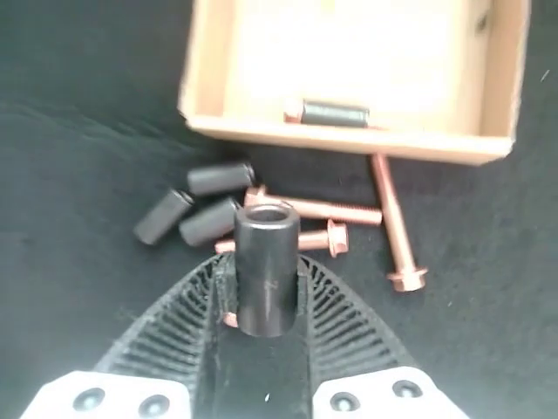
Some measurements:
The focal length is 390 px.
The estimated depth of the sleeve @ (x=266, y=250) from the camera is 4in.
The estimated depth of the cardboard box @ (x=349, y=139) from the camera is 7in.
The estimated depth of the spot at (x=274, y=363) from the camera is 10in.
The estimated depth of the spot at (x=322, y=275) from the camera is 5in.
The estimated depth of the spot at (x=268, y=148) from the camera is 10in.
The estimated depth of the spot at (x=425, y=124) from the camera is 9in.
